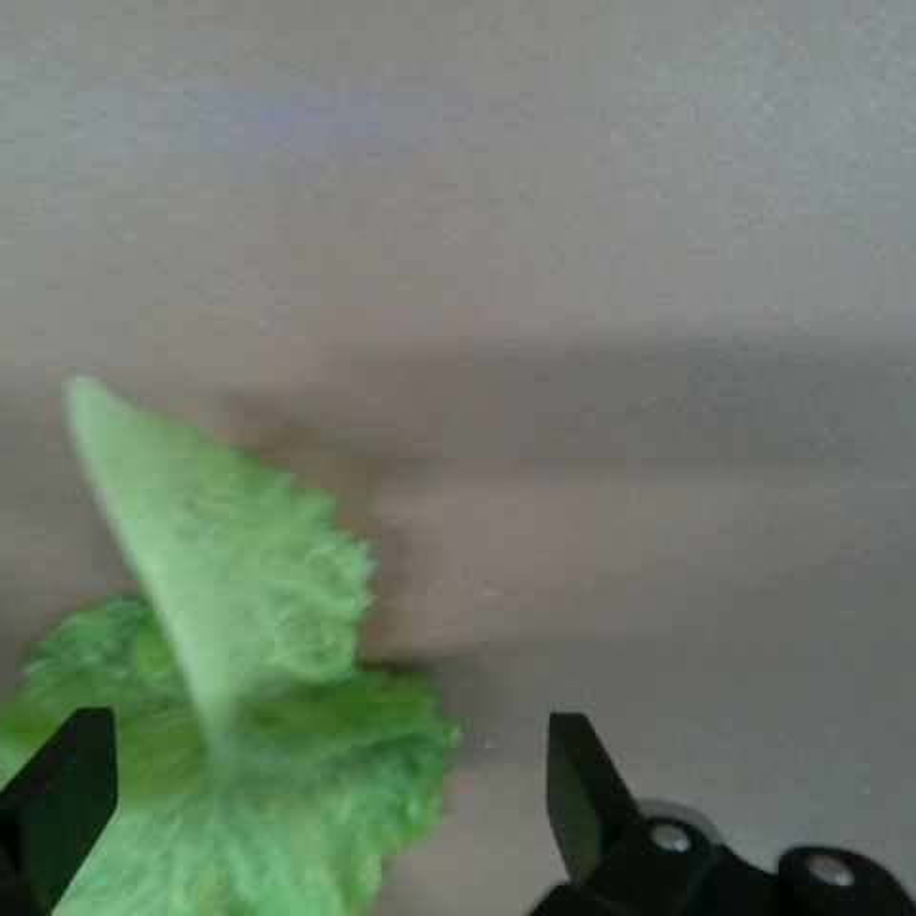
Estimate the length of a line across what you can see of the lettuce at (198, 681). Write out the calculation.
Actual size ≈ 10.2 cm
Opposite edges: (43, 637), (445, 752)
Apparent size = √((445 − 43)² + (752 − 637)²) = 418 px
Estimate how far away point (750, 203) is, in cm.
15.9
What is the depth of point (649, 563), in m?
0.179
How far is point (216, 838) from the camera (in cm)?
17.3
